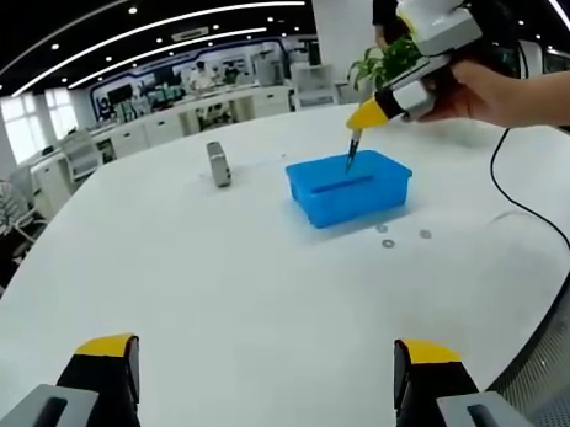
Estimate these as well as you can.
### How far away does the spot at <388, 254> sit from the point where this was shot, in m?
It's roughly 0.286 m from the lens.

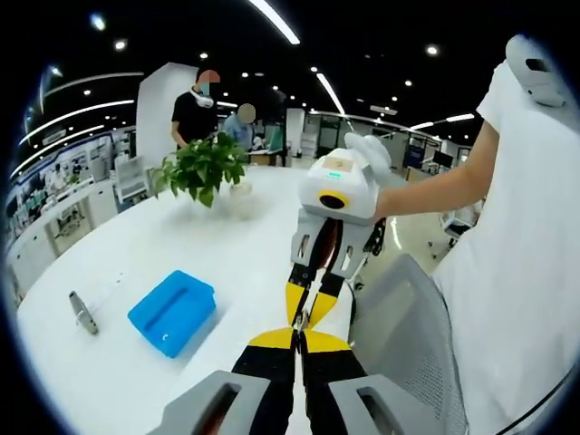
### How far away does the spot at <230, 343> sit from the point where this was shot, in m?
It's roughly 0.284 m from the lens.

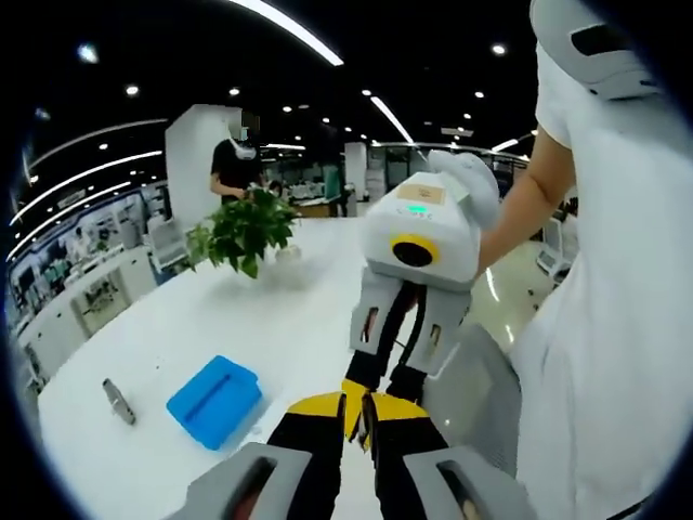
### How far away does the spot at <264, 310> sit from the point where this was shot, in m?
It's roughly 0.614 m from the lens.

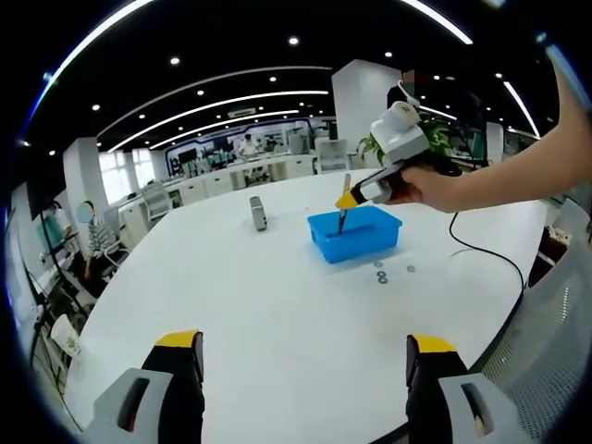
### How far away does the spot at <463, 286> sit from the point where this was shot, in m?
It's roughly 0.240 m from the lens.

